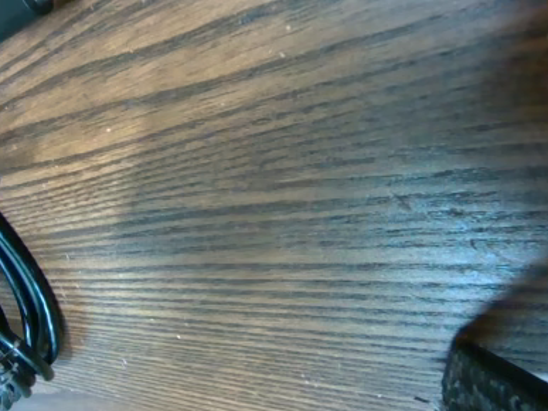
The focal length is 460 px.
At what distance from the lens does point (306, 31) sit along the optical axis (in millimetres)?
75

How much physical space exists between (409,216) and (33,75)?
93 mm

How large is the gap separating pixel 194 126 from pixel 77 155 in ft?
0.136

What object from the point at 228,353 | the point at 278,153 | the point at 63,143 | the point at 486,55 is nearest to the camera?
the point at 486,55

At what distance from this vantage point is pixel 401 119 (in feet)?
0.255

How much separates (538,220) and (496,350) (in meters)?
0.032

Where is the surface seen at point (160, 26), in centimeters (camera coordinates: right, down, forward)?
(-2.2, -3.4, 8.5)

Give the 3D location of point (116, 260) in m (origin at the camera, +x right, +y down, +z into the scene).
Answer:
(-0.048, 0.017, 0.137)

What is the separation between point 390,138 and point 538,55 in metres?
0.024

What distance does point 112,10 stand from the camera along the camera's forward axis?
88 mm

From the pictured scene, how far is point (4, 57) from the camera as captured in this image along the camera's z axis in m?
0.107

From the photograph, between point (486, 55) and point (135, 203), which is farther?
point (135, 203)

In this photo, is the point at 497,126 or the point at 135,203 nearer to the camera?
the point at 497,126

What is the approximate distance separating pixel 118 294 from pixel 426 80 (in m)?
0.116

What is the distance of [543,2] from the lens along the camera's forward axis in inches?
2.43

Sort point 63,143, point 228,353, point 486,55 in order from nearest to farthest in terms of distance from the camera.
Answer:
1. point 486,55
2. point 63,143
3. point 228,353

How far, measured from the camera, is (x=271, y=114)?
8.7 centimetres

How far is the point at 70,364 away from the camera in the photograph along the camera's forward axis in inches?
7.85

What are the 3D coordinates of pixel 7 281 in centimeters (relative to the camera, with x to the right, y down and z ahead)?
(-10.5, 3.0, 17.2)

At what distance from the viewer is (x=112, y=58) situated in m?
0.094

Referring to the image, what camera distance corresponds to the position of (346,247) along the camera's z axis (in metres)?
0.097

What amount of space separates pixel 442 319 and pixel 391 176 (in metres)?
0.034

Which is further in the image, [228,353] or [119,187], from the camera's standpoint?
[228,353]
